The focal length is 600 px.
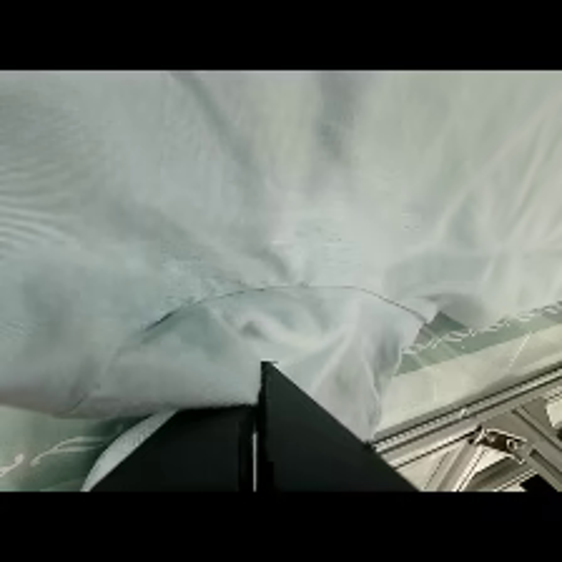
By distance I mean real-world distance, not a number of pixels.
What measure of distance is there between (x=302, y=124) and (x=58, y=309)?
0.091 meters

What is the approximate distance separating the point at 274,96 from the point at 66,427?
12.6 centimetres

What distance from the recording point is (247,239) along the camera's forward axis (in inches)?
7.84

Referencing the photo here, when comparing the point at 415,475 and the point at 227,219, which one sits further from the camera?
the point at 415,475

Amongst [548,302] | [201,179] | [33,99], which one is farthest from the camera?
[548,302]

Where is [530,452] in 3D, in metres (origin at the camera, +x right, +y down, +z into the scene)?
(0.188, 0.114, 0.422)

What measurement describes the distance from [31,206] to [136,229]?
3.1 cm

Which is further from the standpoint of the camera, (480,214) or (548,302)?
(548,302)

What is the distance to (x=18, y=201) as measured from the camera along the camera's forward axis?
148 millimetres

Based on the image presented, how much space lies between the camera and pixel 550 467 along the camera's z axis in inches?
16.29

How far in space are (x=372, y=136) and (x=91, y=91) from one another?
0.101 metres

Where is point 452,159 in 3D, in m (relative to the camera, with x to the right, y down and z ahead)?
(0.076, -0.052, 0.239)

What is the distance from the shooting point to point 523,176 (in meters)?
0.277

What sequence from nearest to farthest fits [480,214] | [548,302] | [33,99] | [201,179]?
[33,99], [201,179], [480,214], [548,302]

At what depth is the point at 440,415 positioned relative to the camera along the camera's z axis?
0.384 metres

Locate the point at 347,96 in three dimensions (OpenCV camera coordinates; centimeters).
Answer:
(2.7, -6.1, 18.9)

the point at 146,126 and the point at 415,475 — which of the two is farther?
the point at 415,475

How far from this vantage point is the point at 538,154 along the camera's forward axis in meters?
0.272

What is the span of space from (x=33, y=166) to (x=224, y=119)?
0.053m

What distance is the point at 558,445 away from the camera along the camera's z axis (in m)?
0.416

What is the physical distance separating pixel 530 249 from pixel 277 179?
0.190 metres

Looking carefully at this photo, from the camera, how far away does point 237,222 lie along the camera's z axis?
192 mm

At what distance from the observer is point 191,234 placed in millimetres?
185
